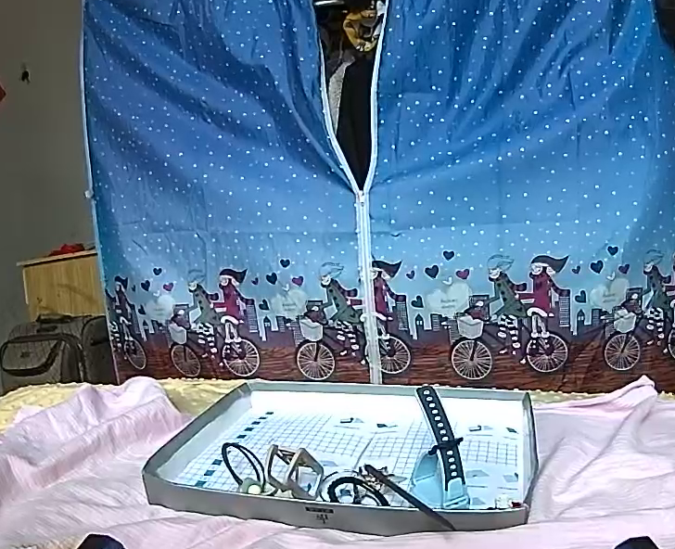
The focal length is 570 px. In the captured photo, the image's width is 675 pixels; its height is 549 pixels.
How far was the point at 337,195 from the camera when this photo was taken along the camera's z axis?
1.30 metres

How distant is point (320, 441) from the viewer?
0.59 m

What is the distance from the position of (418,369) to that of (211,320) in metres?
0.53

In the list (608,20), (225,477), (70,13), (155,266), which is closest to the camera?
(225,477)

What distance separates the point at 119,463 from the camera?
552 millimetres

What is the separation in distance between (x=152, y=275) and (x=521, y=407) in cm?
110.7

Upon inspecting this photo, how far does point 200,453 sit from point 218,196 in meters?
0.90

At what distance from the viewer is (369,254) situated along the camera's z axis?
50.58 inches

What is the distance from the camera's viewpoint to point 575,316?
1.18 m

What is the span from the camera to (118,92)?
1452 mm

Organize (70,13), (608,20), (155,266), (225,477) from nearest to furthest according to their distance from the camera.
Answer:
(225,477) → (608,20) → (155,266) → (70,13)

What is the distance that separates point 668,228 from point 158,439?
1142 millimetres

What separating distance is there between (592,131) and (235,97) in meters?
0.83

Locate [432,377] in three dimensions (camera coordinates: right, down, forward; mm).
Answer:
(218, 235, 1281)

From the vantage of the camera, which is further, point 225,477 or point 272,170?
point 272,170

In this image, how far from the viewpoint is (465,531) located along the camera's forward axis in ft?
1.26

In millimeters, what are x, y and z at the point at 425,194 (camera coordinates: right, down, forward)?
(190, -180, 1246)

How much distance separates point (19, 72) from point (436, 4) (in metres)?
2.40

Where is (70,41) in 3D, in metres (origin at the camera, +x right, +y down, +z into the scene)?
(-1.566, -1.444, 2.933)

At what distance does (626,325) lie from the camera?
1.17 meters

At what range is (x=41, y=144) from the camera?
2.72m

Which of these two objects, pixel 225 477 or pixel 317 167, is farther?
pixel 317 167

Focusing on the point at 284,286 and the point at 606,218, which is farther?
the point at 284,286
